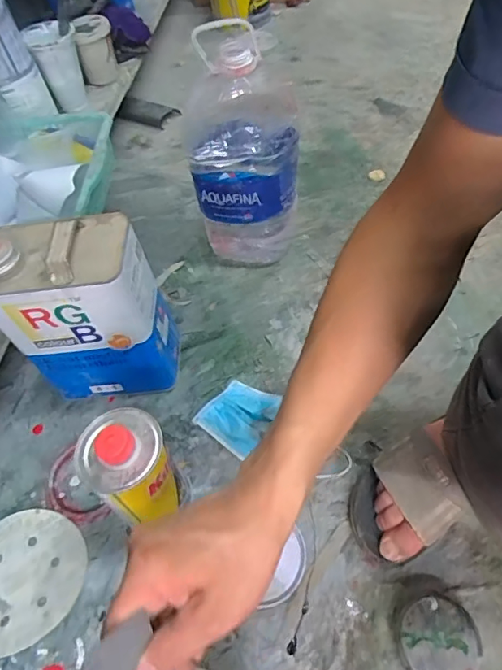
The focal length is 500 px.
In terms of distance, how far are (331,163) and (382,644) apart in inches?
30.89

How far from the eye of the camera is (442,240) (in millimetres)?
341

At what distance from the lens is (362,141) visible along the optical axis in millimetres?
990

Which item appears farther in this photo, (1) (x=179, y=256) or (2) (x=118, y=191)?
(2) (x=118, y=191)

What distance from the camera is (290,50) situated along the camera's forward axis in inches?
48.18

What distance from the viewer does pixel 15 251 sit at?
1.779ft

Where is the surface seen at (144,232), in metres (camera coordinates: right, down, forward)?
(-0.189, -0.184, 0.893)

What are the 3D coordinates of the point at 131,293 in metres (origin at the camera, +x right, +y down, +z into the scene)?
(-0.132, -0.048, 0.566)

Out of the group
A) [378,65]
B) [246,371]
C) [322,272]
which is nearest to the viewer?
[246,371]

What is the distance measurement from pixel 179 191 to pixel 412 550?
28.38 inches

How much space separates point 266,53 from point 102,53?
45.5 cm

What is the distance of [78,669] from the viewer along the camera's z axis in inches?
21.86

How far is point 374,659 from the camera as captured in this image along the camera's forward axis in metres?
0.522

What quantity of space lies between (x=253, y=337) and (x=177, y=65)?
2.868ft

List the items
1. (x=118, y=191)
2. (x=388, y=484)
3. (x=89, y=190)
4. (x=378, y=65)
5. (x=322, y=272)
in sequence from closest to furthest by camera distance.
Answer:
(x=388, y=484), (x=89, y=190), (x=322, y=272), (x=118, y=191), (x=378, y=65)

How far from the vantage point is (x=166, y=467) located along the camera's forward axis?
1.749 feet

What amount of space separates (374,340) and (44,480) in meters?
0.515

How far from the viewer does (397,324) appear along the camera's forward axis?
343 mm

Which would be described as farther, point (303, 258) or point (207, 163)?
point (303, 258)

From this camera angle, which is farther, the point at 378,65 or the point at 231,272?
the point at 378,65

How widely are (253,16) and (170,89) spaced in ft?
1.168

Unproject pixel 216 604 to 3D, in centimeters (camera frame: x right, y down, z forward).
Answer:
(-1.8, 14.8, 29.5)

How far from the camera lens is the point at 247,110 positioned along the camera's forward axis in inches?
26.22
